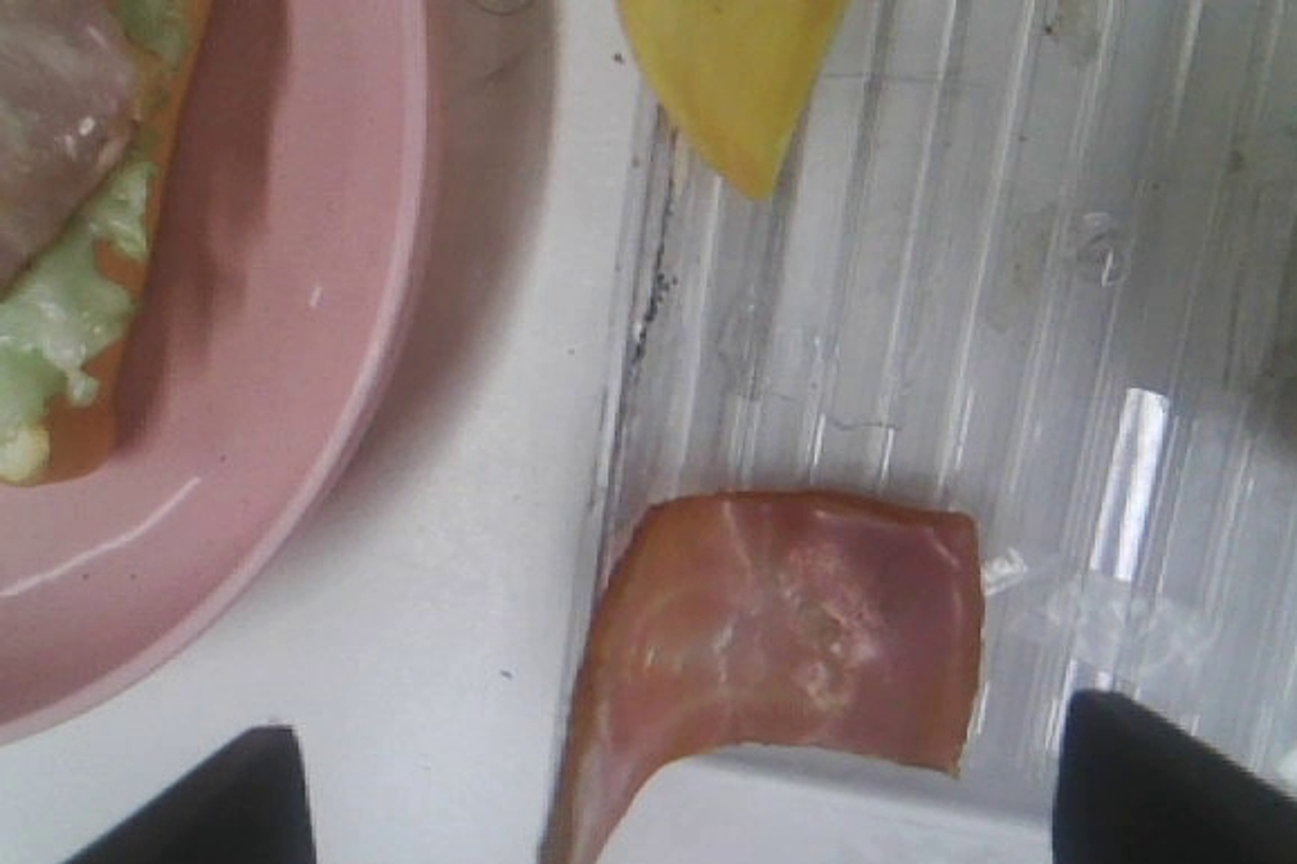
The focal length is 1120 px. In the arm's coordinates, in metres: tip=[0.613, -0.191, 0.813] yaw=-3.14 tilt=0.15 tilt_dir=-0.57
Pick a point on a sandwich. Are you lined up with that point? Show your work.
Sandwich: pixel (63, 88)
Where the gripper would land: (701, 609)
Offset right in the picture ~ -0.090 m
Offset up in the picture ~ 0.073 m
Picture right, in the arm's axes = (cos(yaw), sin(yaw)) = (cos(-3.14), sin(-3.14)) = (-1.000, -0.002)
Picture up, in the arm's axes = (-sin(yaw), cos(yaw)) = (0.002, -1.000)
Move = offset right * picture right + offset up * picture up = -0.090 * (-1.000, -0.002) + 0.073 * (0.002, -1.000) = (0.090, -0.073) m
Goal = tip + move = (0.613, -0.191) + (0.090, -0.073) = (0.703, -0.264) m
Distance to move = sqrt(0.090**2 + (-0.073)**2) = 0.116 m
Lined up (within 0.02 m)? 0.116 >= 0.02, so no
